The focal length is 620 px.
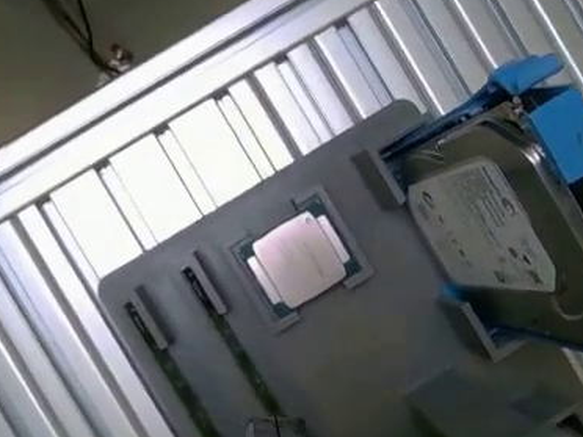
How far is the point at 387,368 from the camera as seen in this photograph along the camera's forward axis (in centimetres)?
34.7

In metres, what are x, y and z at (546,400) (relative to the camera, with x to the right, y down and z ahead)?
(0.135, 0.097, 0.336)

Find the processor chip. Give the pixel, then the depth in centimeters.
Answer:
(296,257), 33.2 centimeters

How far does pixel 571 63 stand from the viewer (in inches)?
14.88

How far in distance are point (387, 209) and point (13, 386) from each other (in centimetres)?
23.5

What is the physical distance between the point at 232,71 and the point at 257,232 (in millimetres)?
94

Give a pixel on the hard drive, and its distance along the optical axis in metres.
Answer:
(513,232), 0.249 metres

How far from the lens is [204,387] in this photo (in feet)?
1.11

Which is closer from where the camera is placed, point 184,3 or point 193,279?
point 193,279

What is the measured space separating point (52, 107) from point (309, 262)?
0.99 meters

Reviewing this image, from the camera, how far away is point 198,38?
0.35 metres

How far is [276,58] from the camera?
1.179 ft

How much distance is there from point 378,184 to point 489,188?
0.290 feet

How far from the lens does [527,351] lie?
1.164 feet

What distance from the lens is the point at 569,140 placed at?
0.20 metres

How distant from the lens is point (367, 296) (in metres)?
0.35

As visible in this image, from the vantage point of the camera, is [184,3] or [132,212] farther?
[184,3]

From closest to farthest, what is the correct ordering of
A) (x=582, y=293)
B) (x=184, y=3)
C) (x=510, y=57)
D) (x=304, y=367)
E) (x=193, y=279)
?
(x=582, y=293)
(x=193, y=279)
(x=304, y=367)
(x=510, y=57)
(x=184, y=3)

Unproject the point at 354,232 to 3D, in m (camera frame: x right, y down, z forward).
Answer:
(0.035, 0.008, 0.349)

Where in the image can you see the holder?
(387, 365)
